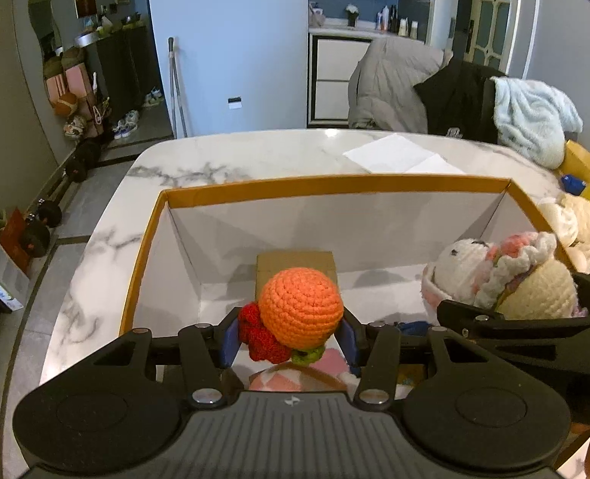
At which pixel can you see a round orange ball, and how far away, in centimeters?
[302,308], 10.9 centimeters

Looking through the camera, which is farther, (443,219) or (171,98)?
(171,98)

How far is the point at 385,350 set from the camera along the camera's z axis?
0.261 feet

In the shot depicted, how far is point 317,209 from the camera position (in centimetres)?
19.0

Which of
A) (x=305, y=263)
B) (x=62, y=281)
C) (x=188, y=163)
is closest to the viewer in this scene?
(x=305, y=263)

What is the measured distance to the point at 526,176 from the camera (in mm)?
380

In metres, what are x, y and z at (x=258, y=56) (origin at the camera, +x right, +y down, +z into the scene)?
(-0.192, -0.987, 1.293)

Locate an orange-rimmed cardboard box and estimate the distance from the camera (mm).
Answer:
[151,234], 146 mm

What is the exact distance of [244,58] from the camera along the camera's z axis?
1288mm

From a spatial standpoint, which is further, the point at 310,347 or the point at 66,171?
the point at 66,171

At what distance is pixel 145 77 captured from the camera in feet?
7.308

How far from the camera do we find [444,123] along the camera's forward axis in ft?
2.201

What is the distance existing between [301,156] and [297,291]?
30.6cm

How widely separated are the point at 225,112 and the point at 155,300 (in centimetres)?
160.9

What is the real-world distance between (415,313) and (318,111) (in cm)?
168.0

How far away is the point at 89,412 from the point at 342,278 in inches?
8.81

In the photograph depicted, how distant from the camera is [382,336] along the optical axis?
0.090 meters

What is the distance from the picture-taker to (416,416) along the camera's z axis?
48 millimetres

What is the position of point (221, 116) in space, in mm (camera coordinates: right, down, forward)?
(-431, -728, 1527)
